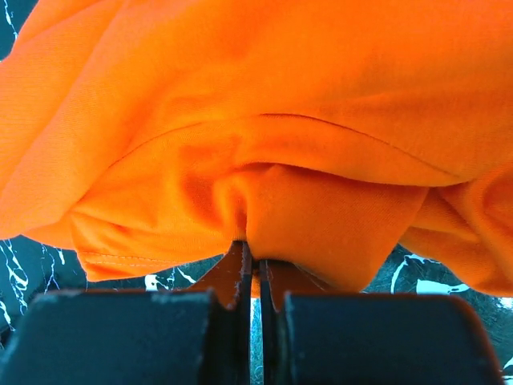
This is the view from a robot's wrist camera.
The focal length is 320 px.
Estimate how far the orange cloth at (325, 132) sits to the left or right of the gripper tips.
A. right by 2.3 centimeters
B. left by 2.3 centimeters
A
